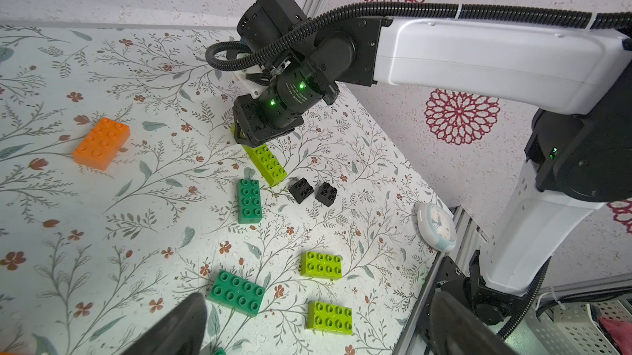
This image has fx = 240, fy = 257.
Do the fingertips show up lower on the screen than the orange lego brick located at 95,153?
Yes.
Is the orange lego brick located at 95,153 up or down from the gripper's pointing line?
The gripper should go down.
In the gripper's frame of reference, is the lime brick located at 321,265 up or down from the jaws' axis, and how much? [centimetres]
The gripper should go 20 centimetres down.
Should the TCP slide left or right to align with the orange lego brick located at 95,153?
Left, judging by the image.
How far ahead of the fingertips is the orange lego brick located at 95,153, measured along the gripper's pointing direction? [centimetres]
Around 21 centimetres to go.
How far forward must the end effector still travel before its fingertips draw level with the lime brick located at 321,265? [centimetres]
Close to 20 centimetres.
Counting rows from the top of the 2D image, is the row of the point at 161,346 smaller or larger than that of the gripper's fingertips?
The row number is larger for the point at 161,346.
